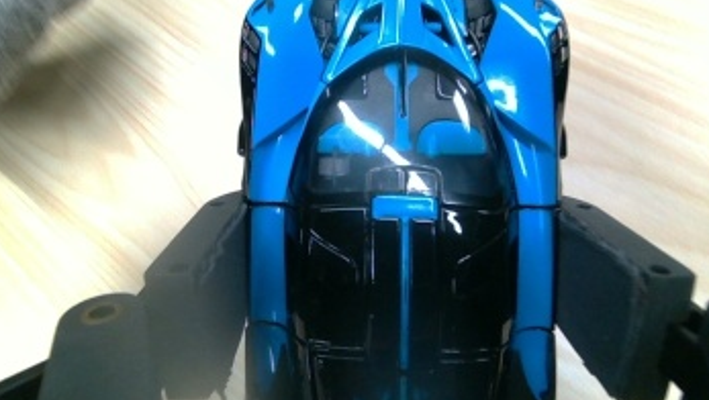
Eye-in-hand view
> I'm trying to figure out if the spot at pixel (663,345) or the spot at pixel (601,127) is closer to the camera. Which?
The spot at pixel (663,345).
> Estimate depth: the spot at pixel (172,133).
About 8.2 in.
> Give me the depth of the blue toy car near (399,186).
About 3.1 in.
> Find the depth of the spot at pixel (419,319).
About 3.1 in.
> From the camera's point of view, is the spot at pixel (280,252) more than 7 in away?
No.
